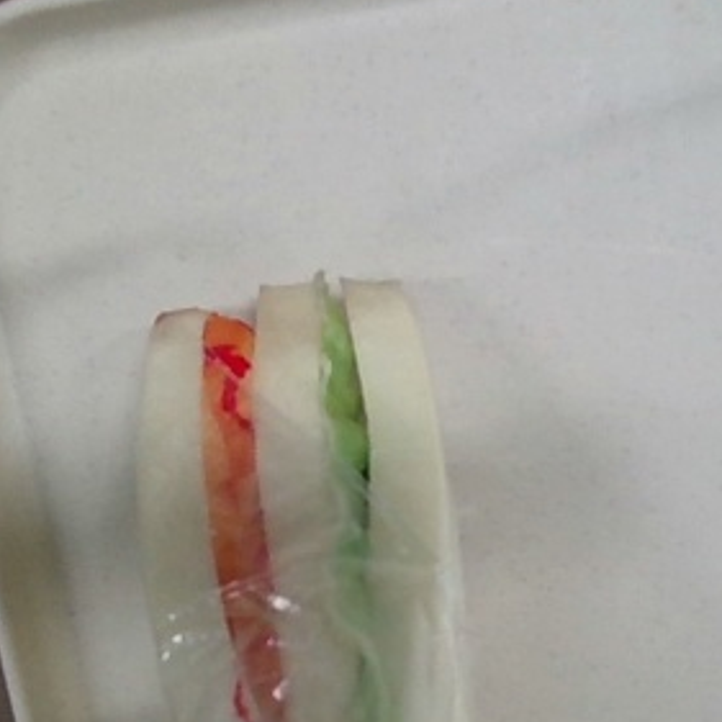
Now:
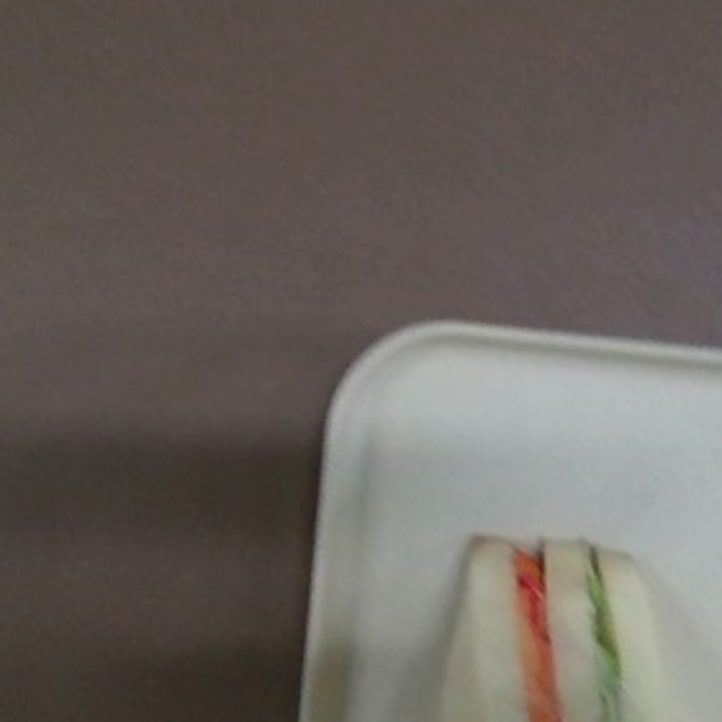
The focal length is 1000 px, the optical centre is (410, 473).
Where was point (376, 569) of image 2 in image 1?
[49, 403]
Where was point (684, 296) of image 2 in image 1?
out of view
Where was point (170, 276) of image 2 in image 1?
out of view
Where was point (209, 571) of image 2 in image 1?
out of view
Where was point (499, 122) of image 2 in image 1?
out of view
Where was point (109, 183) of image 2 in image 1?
out of view
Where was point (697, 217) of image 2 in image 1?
out of view
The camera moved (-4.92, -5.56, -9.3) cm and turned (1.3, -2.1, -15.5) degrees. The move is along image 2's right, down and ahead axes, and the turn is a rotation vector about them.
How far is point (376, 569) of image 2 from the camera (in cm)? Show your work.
Same point in image 1: (49, 403)
Lens distortion: small
Without the rotation = (49, 403) rotated by (-1.3, 2.1, 15.5) degrees = (118, 339)
Shift in x = 118 − 376 = -258 px
Pixels from centre = 118 − 410 = -292 px
Depth = (focal length × move right − pixels from centre × move ahead) ÷ shift = (1000 × (-4.92) − (-292) × (-9.3)) ÷ (-258) = (-4920 − 2715.6) ÷ (-258) = -7635.6 ÷ (-258) = 29.6 cm
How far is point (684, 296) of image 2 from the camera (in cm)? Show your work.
Same point in image 1: out of view, so can't triangulate
Depth ≈ 28.0 cm
